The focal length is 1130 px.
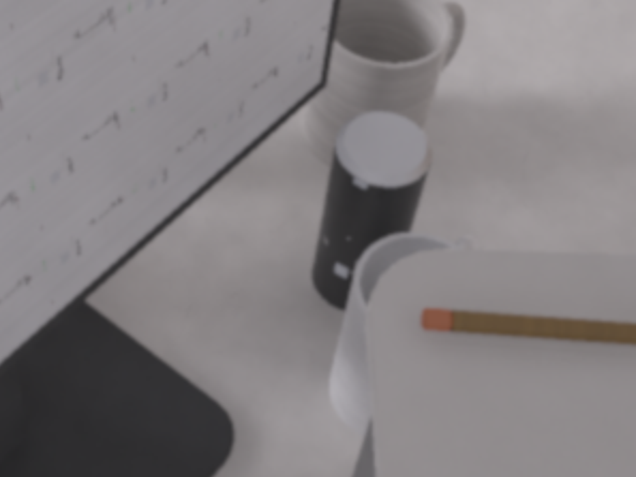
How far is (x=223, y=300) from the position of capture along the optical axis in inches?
27.43

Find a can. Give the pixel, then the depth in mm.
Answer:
[367,195], 604 mm

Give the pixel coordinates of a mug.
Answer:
(386,35)

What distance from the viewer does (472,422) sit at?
366 millimetres

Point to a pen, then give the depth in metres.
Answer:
(557, 328), 0.382 metres

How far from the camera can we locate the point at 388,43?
0.776 metres

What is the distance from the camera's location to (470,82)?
32.73 inches

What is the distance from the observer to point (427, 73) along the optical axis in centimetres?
70.1

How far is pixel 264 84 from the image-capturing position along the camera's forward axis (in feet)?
1.933

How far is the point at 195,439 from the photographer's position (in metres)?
0.629
